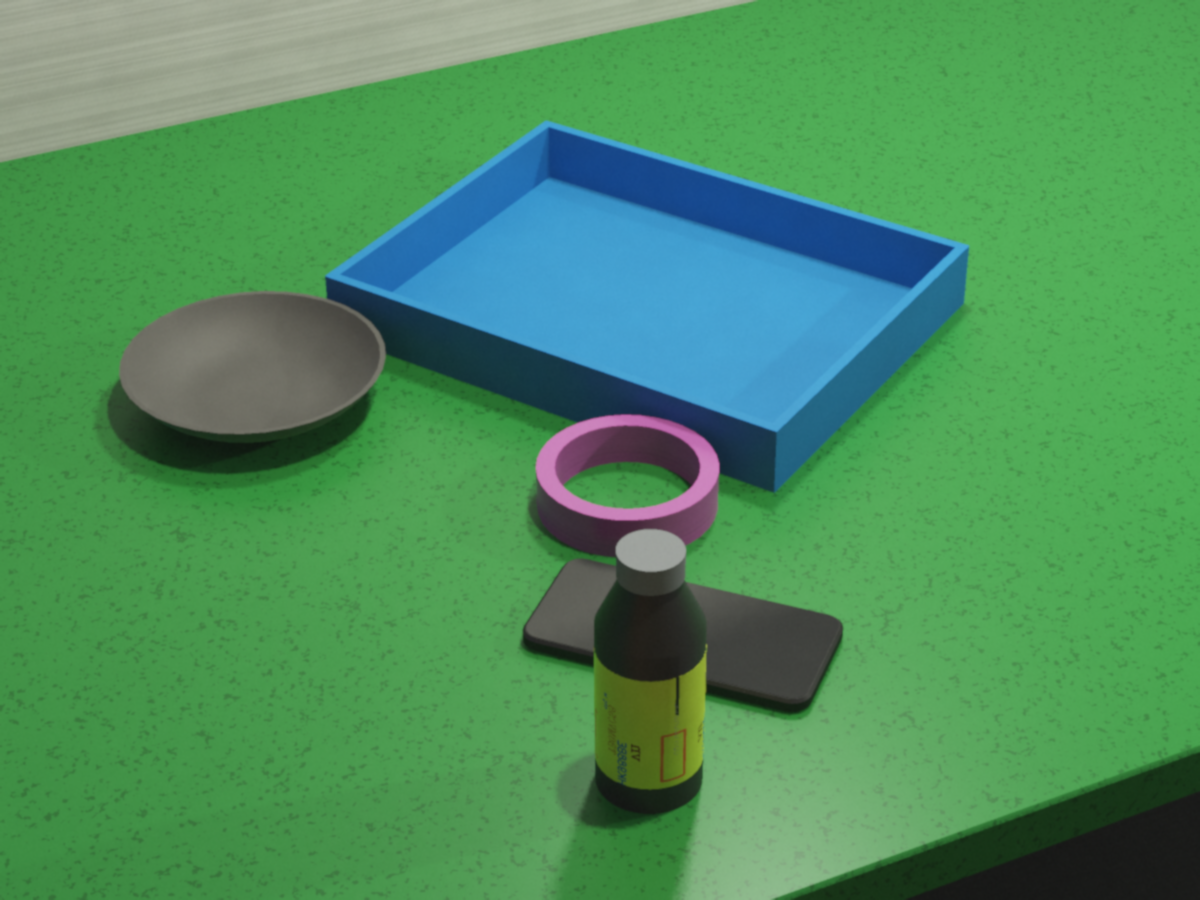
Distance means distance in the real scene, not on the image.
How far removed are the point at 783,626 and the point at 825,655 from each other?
1.14 inches

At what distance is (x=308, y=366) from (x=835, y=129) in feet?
1.431

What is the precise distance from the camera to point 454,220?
1.529 meters

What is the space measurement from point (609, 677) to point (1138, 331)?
20.04 inches

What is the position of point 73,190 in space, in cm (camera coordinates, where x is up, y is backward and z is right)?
(16.6, -160.6, -33.6)

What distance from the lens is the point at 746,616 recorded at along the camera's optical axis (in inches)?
48.45

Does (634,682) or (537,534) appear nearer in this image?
(634,682)

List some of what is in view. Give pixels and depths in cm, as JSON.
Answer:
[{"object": "bottle", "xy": [649, 679], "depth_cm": 108.3}, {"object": "tray", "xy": [656, 296], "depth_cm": 148.9}]

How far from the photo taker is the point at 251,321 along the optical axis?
144.5 cm

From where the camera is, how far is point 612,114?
1.689 meters

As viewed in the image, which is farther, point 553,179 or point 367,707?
point 553,179

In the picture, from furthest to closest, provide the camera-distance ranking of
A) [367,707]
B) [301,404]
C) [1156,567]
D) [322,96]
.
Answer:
[322,96] → [301,404] → [1156,567] → [367,707]

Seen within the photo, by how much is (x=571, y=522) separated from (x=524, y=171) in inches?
14.51

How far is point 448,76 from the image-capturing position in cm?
173.8

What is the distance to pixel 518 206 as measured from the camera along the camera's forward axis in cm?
158.0

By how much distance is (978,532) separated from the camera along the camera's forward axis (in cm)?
130.0

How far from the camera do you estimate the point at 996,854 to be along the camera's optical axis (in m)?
1.135

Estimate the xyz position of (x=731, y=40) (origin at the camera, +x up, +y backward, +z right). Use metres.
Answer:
(0.290, -1.783, 0.093)
